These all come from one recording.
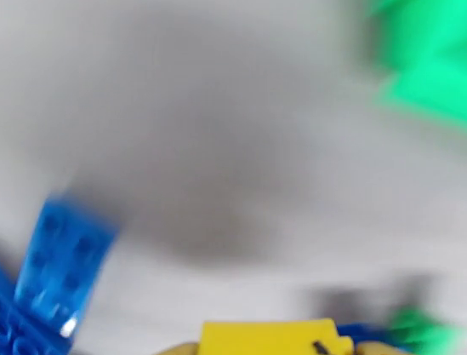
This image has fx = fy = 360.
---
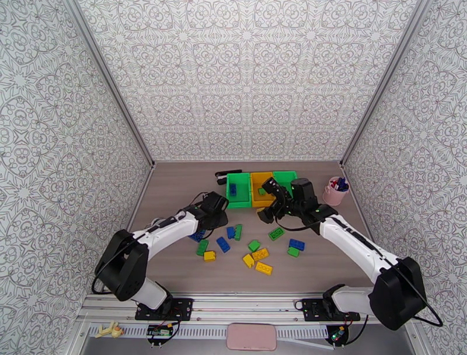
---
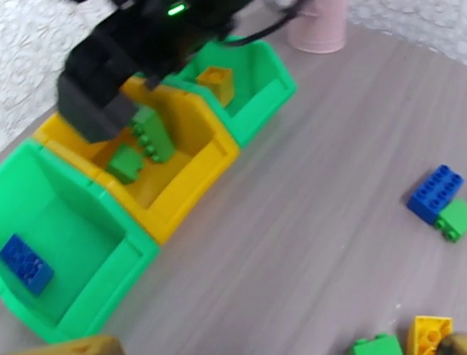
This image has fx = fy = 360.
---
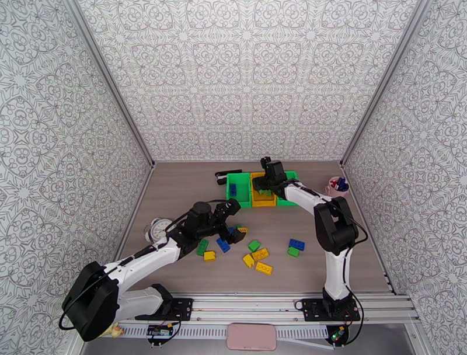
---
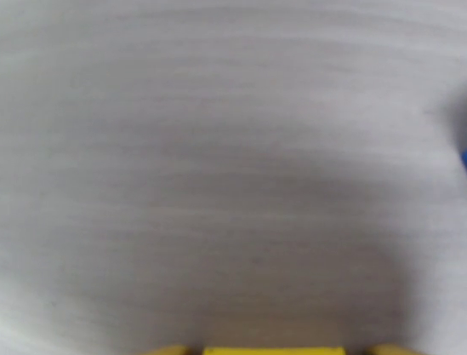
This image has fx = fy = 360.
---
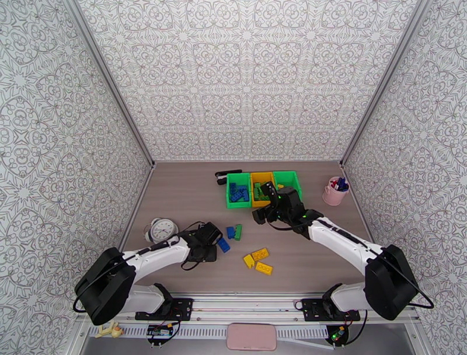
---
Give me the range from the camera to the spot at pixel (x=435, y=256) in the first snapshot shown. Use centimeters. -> About 16.4 cm.
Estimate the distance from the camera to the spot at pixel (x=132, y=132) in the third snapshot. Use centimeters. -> About 33.8 cm.
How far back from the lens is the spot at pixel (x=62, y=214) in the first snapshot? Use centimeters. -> About 12.6 cm.
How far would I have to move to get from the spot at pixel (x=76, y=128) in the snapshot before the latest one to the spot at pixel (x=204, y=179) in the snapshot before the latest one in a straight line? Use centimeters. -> About 3.6 cm.
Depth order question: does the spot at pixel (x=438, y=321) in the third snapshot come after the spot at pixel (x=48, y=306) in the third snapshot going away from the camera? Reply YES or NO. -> NO.
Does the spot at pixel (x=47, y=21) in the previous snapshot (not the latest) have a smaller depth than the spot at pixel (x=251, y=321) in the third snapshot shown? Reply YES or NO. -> YES.
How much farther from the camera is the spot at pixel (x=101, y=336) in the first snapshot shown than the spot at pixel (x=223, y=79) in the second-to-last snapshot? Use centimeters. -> 7.0 cm.
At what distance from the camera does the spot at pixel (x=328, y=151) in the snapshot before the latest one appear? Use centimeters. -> About 7.6 cm.
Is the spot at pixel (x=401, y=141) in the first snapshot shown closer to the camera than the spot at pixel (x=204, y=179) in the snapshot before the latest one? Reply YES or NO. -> NO.
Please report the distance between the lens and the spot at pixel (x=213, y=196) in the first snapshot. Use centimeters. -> About 15.1 cm.
